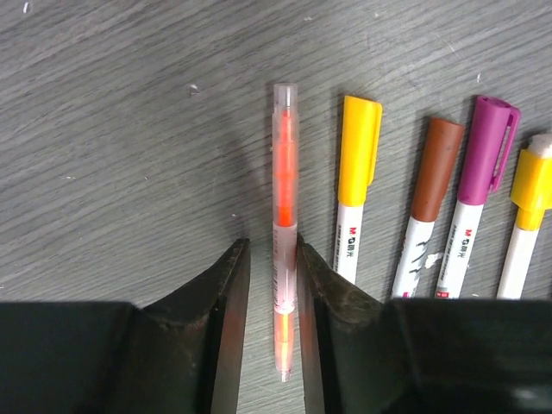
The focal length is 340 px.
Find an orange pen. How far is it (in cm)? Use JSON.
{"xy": [285, 164], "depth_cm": 12.6}
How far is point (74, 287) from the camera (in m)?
0.15
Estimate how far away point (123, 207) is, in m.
0.14
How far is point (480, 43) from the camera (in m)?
0.12
